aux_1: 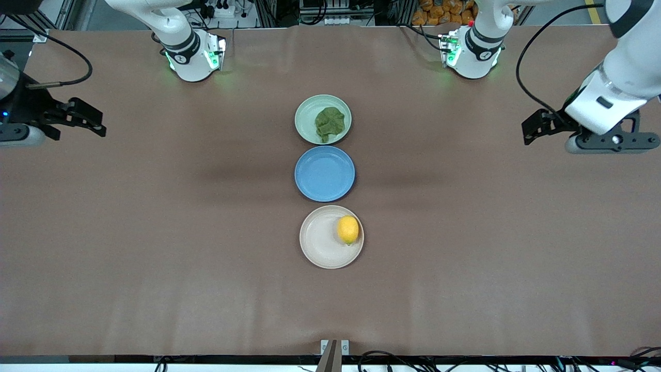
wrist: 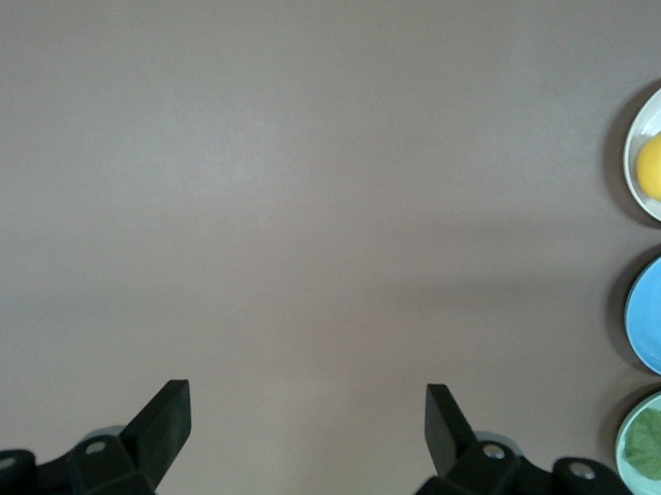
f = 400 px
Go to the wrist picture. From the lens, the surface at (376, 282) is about 560 millimetres away.
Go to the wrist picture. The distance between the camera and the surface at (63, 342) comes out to 596 millimetres.
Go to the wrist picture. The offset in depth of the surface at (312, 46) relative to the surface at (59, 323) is -81 millimetres.
